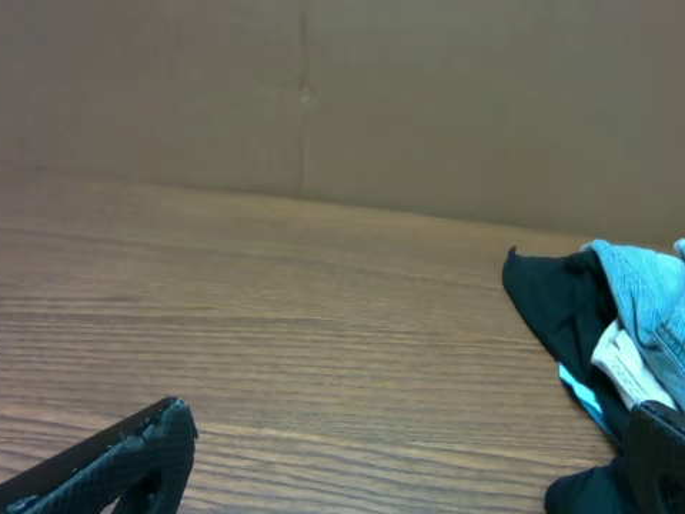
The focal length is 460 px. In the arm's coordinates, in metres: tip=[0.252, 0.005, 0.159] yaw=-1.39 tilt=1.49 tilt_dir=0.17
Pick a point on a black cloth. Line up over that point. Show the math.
Black cloth: at (595, 490)
Going straight down, the gripper lands: below the picture
Gap right in the picture ≈ 0.129 m
Gap up in the picture ≈ 0.098 m
Picture right, in the arm's axes = (cos(yaw), sin(yaw)) = (cos(-1.39), sin(-1.39)) = (0.180, -0.984)
Picture up, in the arm's axes = (-sin(yaw), cos(yaw)) = (0.984, 0.180)
Move = gap right × picture right + gap up × picture up = 0.129 × (0.180, -0.984) + 0.098 × (0.984, 0.180) = (0.120, -0.109) m
New position = tip + move = (0.252, 0.005) + (0.120, -0.109) = (0.372, -0.104) m
Length of the move = √(0.120² + (-0.109)²) = 0.162 m
Lined up already (within 0.02 m)? 0.162 ≥ 0.02, so no
